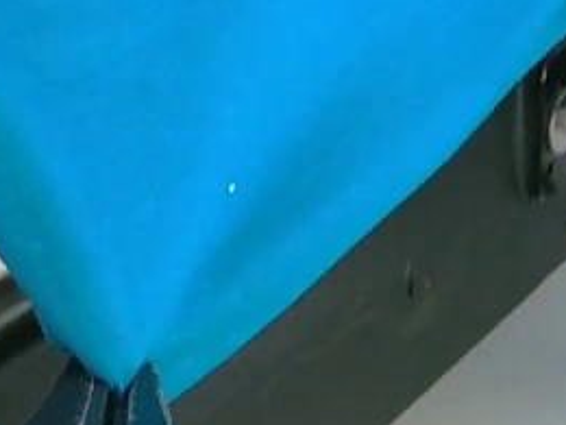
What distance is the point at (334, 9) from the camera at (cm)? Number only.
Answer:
22.3
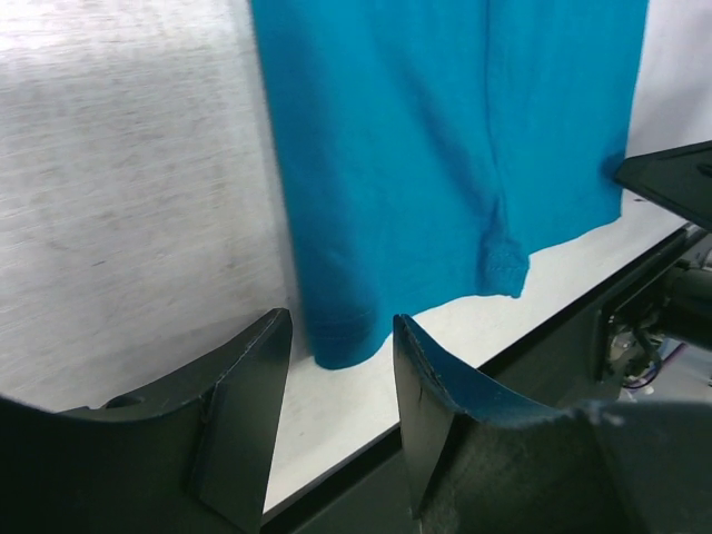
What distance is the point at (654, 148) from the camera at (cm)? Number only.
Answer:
28.3
